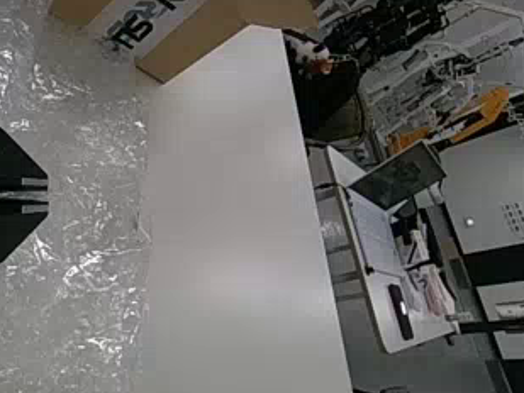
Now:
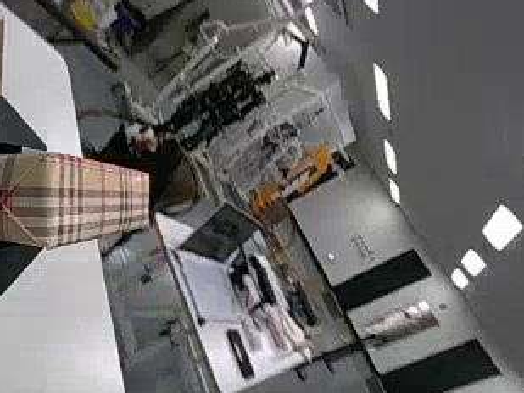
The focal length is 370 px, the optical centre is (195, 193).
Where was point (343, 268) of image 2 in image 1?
[483, 237]
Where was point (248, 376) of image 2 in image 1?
[406, 335]
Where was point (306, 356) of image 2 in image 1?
[454, 326]
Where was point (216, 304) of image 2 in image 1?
[380, 254]
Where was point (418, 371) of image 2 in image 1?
out of view
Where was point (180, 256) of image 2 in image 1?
[350, 196]
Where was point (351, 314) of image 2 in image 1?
[482, 288]
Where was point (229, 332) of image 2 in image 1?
[391, 286]
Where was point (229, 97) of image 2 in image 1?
[400, 19]
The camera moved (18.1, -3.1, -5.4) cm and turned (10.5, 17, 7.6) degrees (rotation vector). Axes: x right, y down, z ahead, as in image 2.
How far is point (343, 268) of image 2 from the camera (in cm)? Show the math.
Match in image 1: (483, 237)
Lens distortion: small
With the camera's turn undone = (483, 237) rotated by (-10.5, -17, -7.6) degrees = (348, 268)
Shift in x = 348 − 343 = 5 px, too small to triangulate
Depth by eye ≈ 905.9 cm
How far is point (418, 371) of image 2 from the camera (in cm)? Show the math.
Match in image 1: out of view, so can't triangulate
Depth by eye ≈ 791.6 cm
